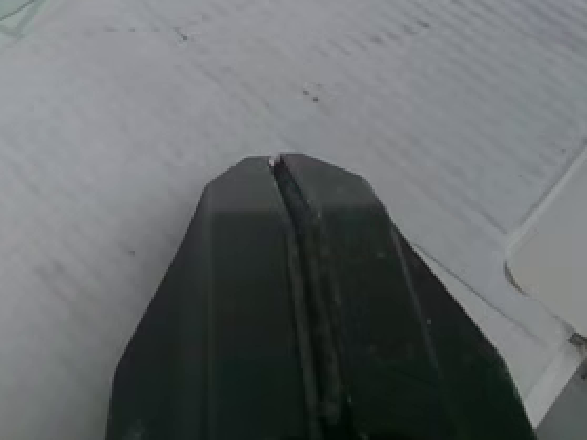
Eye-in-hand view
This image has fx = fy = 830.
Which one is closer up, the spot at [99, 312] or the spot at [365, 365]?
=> The spot at [365, 365].
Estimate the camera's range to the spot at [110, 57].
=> 112 mm.
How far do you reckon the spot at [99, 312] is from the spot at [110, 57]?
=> 37 mm.
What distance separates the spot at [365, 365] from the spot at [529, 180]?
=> 54 mm.
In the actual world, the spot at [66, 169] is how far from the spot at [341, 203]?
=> 38 mm.
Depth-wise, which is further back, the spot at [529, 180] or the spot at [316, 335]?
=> The spot at [529, 180].
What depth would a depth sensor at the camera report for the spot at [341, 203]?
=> 87 mm.
